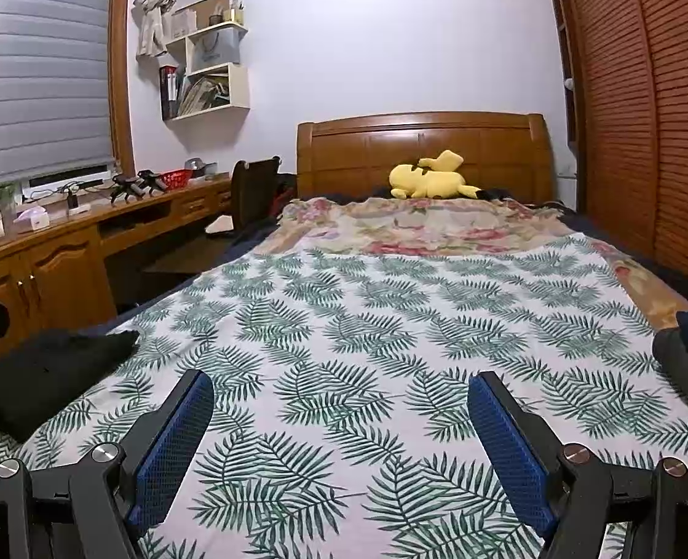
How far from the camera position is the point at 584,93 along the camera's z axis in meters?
1.088

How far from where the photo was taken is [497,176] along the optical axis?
177.8 cm

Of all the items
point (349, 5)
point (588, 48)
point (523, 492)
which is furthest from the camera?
point (349, 5)

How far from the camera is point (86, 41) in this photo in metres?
1.304

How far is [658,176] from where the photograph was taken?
72.1 cm

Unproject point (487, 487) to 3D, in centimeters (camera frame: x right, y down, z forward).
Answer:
(11.0, 16.0, 24.7)

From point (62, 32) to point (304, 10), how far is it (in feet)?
4.265

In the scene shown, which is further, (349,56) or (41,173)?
(349,56)

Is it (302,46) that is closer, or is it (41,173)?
(41,173)

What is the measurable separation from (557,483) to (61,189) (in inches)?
71.30

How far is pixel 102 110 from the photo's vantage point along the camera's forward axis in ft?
5.107

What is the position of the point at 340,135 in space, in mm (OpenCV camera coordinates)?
(-18, -733, 1860)

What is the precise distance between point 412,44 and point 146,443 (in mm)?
2103

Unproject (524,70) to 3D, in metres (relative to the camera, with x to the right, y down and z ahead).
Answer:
(0.964, -1.097, 1.647)

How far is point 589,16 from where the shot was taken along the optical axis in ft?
2.879

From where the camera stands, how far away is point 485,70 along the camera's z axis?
1.687 metres

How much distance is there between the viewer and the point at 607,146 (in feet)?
3.250

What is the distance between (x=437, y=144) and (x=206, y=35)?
1.410m

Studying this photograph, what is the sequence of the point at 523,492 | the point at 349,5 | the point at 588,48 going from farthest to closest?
1. the point at 349,5
2. the point at 588,48
3. the point at 523,492

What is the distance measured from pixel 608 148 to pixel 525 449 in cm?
130.2

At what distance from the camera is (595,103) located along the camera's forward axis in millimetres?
1014

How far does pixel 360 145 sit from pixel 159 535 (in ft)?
6.140

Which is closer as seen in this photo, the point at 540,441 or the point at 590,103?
the point at 540,441
